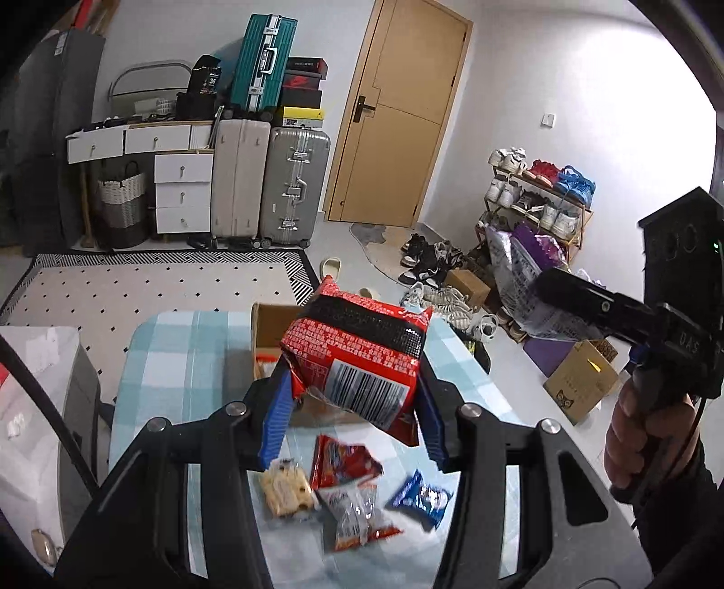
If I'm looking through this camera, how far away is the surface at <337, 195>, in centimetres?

About 316.4 cm.

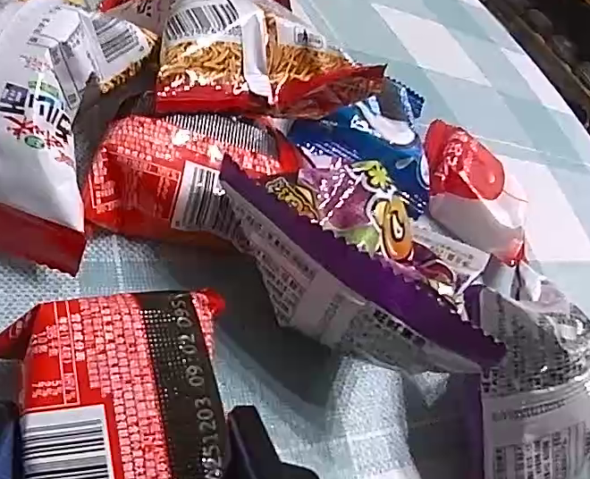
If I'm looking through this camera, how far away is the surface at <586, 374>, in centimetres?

About 17.4 cm.

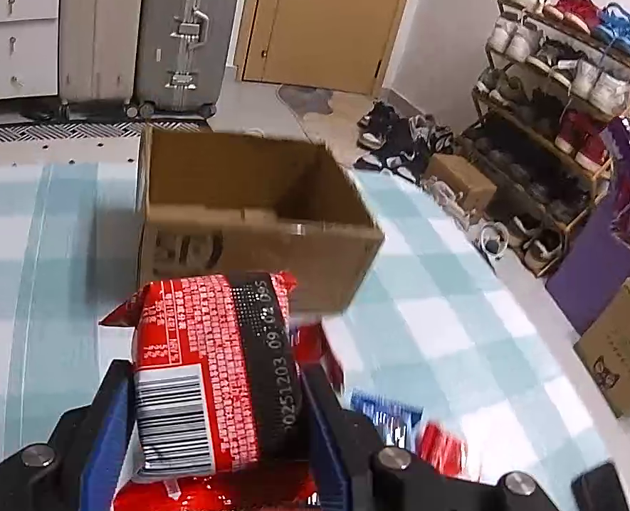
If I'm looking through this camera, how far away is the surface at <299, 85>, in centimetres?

About 341.3 cm.

